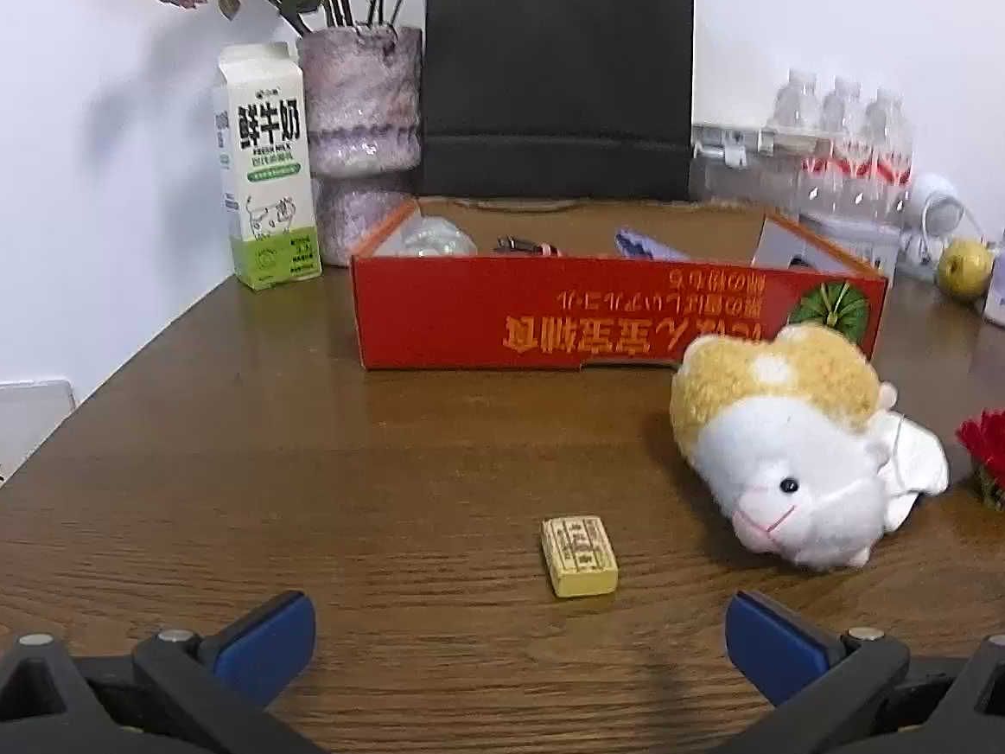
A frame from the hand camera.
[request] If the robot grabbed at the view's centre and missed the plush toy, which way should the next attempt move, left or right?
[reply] right
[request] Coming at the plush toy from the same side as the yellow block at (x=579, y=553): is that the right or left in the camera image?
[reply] left
